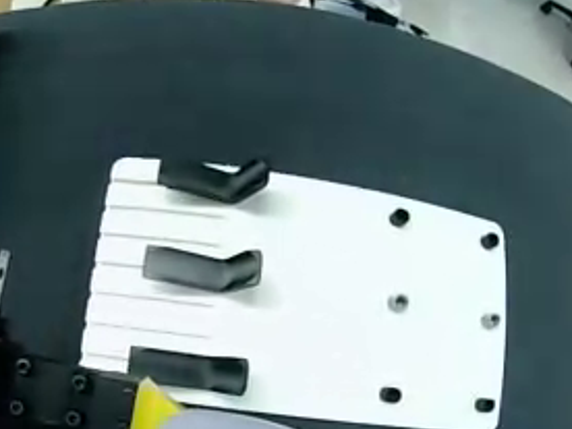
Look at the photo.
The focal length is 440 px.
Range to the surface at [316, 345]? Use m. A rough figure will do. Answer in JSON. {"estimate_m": 0.27}
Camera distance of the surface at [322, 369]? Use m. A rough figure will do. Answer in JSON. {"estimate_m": 0.26}
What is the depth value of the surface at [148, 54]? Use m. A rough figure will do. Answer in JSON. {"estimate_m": 0.34}
